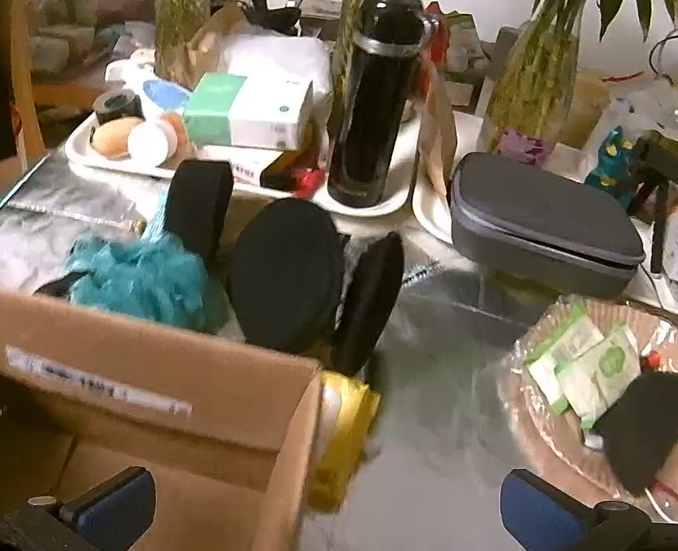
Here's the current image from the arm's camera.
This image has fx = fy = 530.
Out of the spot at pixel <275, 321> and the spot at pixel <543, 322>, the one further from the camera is the spot at pixel <543, 322>.
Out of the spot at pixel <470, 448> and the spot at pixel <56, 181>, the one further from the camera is the spot at pixel <56, 181>.
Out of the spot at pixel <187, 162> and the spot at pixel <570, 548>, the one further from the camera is the spot at pixel <187, 162>.
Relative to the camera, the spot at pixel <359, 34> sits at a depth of 467 mm.
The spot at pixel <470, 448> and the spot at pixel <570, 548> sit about 368 mm from each other.
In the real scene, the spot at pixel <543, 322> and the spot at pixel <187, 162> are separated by 367 mm, point to point.
